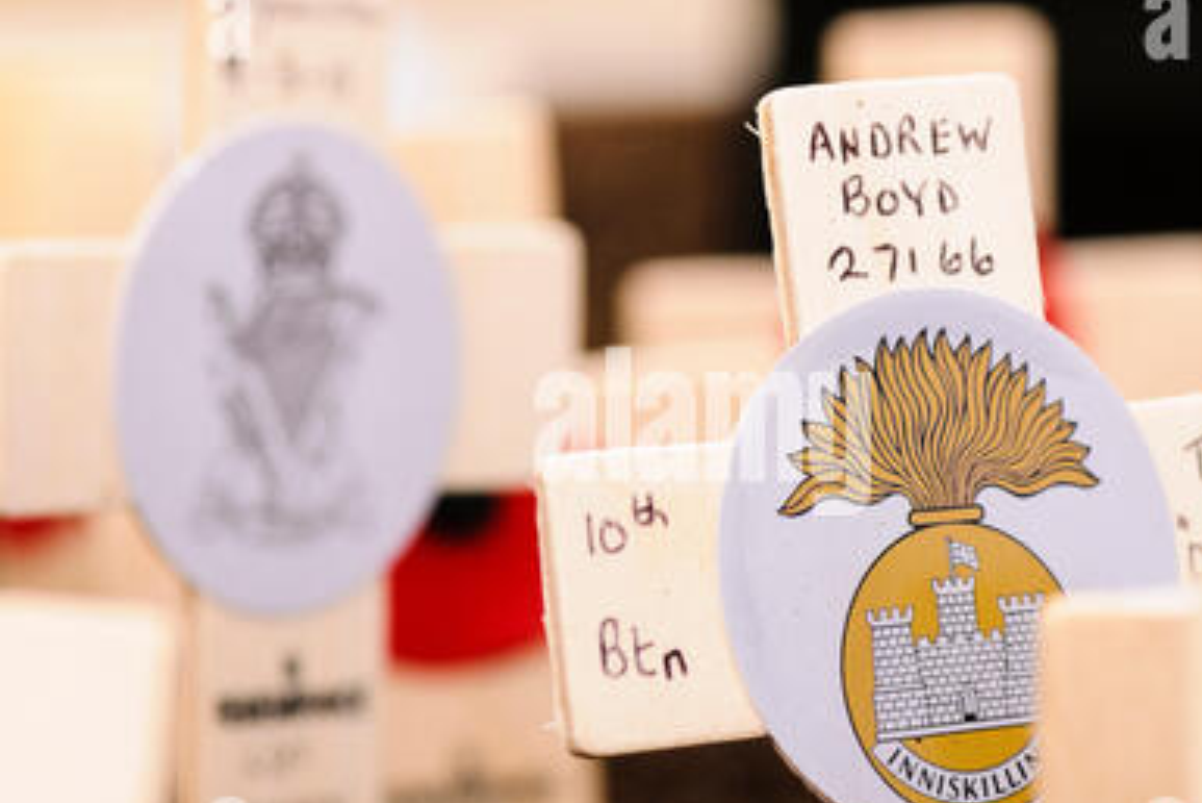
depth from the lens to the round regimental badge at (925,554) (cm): 34
